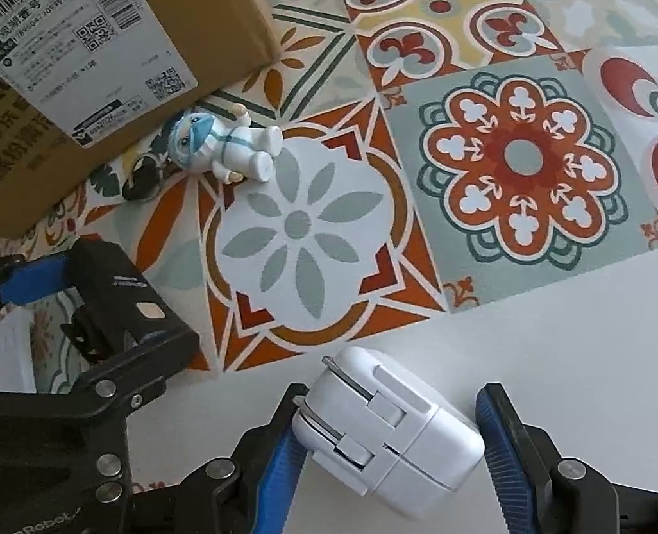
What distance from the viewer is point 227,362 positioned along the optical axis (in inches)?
5.91

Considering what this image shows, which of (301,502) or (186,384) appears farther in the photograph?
(186,384)

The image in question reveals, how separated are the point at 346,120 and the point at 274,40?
0.061m

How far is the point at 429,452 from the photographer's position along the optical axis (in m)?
0.081

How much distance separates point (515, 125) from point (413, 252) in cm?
6.8

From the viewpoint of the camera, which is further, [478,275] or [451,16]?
[451,16]

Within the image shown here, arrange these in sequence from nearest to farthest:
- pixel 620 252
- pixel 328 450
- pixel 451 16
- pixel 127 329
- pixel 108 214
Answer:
pixel 328 450
pixel 620 252
pixel 127 329
pixel 451 16
pixel 108 214

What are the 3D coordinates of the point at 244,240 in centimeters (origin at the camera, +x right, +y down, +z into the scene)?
(-3.5, -1.1, 16.1)

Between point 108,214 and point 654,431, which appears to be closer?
point 654,431

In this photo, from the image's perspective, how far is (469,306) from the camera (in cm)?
12.8

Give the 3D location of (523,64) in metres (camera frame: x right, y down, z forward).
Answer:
(0.082, -0.093, 0.145)

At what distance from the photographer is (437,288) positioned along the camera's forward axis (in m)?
0.133

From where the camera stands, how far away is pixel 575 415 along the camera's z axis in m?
0.107

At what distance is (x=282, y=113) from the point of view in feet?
0.568

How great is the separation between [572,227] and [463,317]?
2.10 inches

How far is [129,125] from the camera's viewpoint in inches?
7.24

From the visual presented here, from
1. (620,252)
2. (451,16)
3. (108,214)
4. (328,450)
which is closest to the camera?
(328,450)

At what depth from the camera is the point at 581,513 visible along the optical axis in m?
0.050

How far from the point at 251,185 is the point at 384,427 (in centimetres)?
11.9

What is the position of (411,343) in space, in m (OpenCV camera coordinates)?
(0.028, 0.026, 0.131)

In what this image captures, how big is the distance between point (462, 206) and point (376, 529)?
0.122m

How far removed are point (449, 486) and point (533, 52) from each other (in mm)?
178

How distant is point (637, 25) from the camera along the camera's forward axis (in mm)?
133
